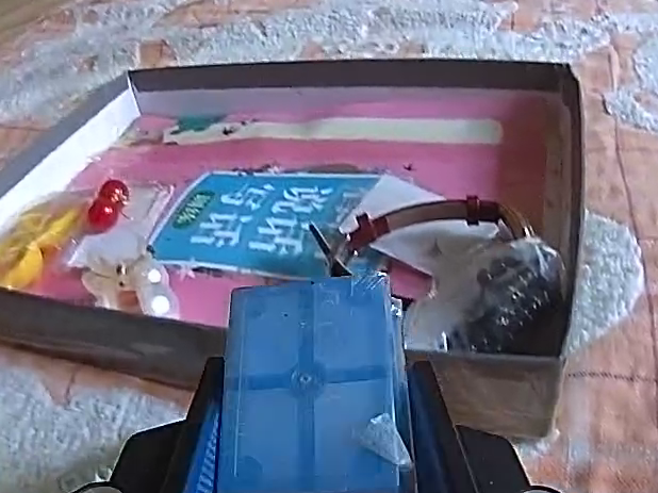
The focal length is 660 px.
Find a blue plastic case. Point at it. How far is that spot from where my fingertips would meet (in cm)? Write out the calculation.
Where the fingertips would meet: pixel (324, 399), depth ≈ 12.9 cm
Blue plastic case: pixel (315, 405), depth ≈ 10.1 cm
Forward = object depth − fingertip depth = 10.1 − 12.9 = -2.8 cm
Right of the fingertips ≈ -0.2 cm
Down from the fingertips ≈ -0.7 cm
Straight-line distance = √(forward² + right² + down²) = √((-2.8)² + (-0.2)² + (-0.7)²) = 2.9 cm
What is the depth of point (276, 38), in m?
0.557
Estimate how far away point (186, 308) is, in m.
0.281
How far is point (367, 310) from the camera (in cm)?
11.2
